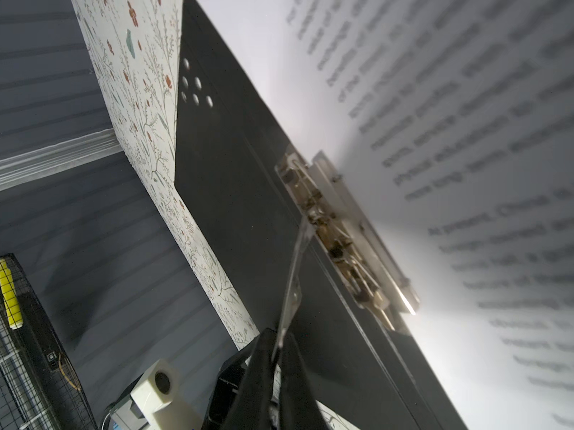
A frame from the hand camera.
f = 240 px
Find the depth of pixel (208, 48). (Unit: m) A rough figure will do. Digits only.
0.13
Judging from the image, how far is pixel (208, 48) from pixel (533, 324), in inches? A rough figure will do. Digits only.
7
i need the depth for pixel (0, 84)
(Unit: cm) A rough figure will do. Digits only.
41
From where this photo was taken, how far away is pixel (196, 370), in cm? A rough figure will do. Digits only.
61
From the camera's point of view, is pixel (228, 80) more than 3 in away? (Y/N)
Y
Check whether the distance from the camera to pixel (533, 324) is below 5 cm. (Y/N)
N
